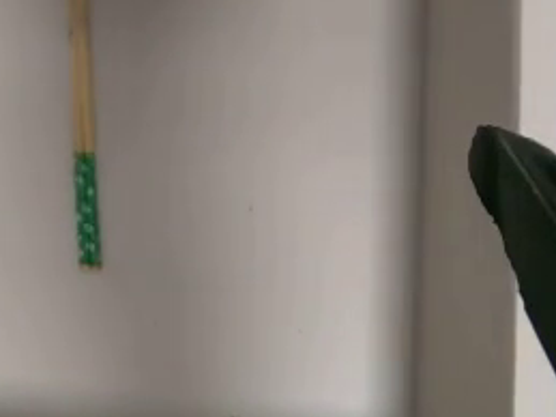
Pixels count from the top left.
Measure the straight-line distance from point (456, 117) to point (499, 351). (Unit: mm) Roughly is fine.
125 millimeters
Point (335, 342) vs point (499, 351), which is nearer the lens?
point (499, 351)
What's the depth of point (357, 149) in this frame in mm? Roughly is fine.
454 millimeters
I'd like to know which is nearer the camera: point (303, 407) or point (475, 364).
point (475, 364)
